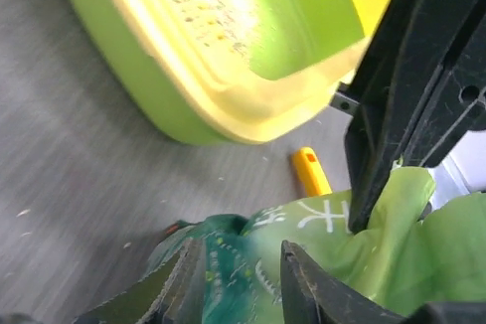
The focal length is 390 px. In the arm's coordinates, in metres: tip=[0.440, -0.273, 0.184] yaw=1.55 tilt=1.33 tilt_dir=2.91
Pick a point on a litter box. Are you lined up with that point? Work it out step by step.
Litter box: pixel (228, 49)
Where the gripper would land if lowered straight down: (83, 294)
Gap right in the picture ≈ 0.043 m
Gap up in the picture ≈ 0.169 m
Picture right, in the arm's axes = (cos(yaw), sin(yaw)) = (cos(1.55), sin(1.55)) = (0.021, 1.000)
Picture up, in the arm's axes = (-sin(yaw), cos(yaw)) = (-1.000, 0.021)
Move = gap right × picture right + gap up × picture up = 0.043 × (0.021, 1.000) + 0.169 × (-1.000, 0.021) = (-0.168, 0.047) m
Goal = tip + move = (0.440, -0.273) + (-0.168, 0.047) = (0.272, -0.226) m
Length of the move = √((-0.168)² + 0.047²) = 0.174 m
Lined up (within 0.02 m)? 0.174 ≥ 0.02, so no
